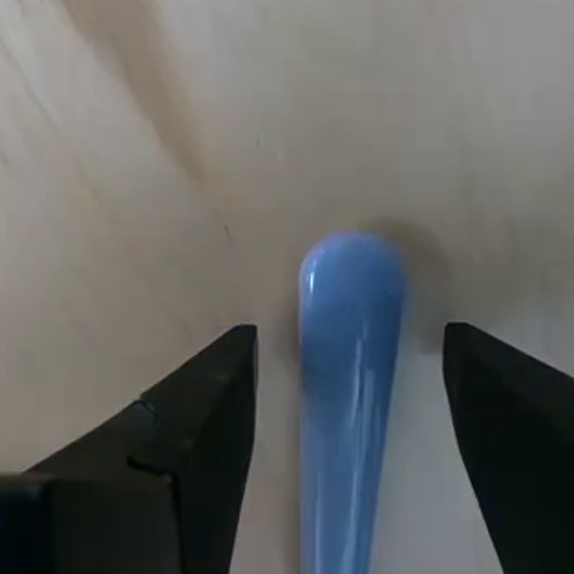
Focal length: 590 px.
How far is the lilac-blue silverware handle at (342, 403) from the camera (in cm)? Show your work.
Physical size ≈ 1.7 cm
Endpoints: (302, 403), (390, 403)
Apparent size = 390 - 302 = 88 px
Distance from the camera = focal length * physical size / apparent size = 590 * 1.7 / 88 = 11.4 cm
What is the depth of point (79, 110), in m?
0.101
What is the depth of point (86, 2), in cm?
9.6
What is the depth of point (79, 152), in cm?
10.4
